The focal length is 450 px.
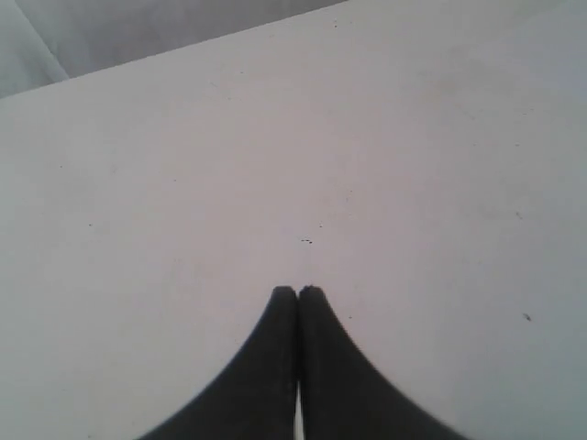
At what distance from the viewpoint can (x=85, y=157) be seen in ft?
1.667

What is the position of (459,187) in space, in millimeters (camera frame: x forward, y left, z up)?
(330, -122, 9)

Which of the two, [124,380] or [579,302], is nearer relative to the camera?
[579,302]

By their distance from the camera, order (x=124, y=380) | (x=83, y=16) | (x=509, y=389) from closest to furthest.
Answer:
1. (x=509, y=389)
2. (x=124, y=380)
3. (x=83, y=16)

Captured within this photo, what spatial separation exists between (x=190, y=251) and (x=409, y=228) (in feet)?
0.555

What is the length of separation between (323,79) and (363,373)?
0.451 meters

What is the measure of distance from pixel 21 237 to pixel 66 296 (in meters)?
0.111

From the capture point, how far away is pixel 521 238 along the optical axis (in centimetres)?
28.8

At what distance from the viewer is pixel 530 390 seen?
22.7 centimetres

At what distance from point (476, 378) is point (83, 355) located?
9.93 inches

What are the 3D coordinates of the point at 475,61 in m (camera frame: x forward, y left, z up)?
(0.441, -0.178, 0.133)

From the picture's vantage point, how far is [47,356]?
12.60 inches

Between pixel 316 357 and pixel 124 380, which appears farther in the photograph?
pixel 124 380

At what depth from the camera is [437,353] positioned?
0.822 feet

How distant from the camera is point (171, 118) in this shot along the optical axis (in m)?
0.523

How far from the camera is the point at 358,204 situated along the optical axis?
13.57 inches

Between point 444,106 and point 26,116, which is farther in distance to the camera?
point 26,116

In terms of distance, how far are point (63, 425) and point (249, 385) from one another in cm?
26.7

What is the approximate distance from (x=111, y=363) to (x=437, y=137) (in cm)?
29.9

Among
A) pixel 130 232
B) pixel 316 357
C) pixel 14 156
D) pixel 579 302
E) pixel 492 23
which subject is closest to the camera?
pixel 316 357

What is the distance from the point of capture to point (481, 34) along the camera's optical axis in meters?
0.475

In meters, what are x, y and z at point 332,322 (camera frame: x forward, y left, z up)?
(0.094, -0.008, -0.025)

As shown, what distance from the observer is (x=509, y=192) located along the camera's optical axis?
31.5 centimetres
